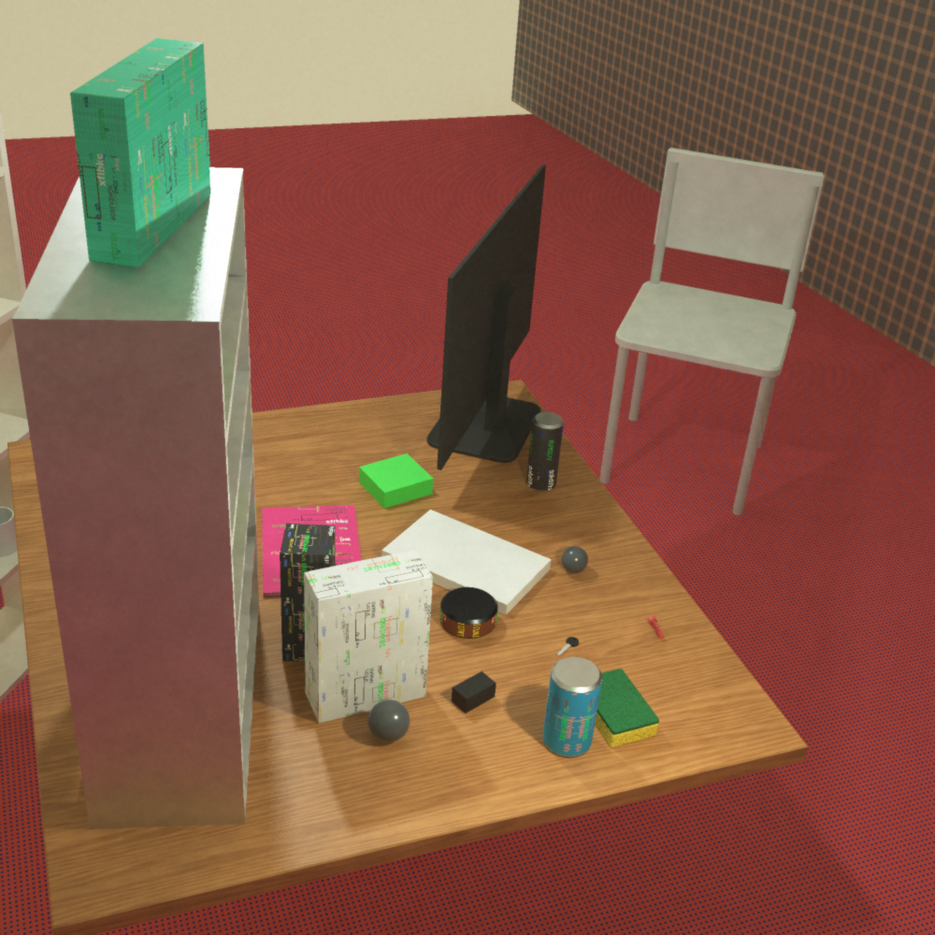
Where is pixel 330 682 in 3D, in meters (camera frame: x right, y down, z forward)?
(-0.179, 0.280, 1.617)

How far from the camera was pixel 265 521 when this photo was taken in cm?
200.9

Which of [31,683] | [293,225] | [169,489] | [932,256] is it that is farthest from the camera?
[293,225]

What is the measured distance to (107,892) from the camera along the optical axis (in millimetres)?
1406

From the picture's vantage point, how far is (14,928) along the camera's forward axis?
2.187 metres

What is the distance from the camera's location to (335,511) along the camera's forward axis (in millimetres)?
2043

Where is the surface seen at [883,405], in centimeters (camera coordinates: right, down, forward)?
(134.3, -20.1, 399.9)

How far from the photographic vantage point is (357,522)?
203.8 cm

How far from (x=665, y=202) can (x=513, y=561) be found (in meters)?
1.800

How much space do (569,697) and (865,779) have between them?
1.319 metres

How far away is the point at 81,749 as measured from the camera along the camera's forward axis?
1407 mm

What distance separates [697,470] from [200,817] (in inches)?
93.16

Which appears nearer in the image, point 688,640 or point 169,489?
point 169,489

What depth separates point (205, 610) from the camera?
4.314 feet

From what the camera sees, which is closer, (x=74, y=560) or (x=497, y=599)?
(x=74, y=560)

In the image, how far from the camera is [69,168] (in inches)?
209.50

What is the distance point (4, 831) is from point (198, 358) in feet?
5.188
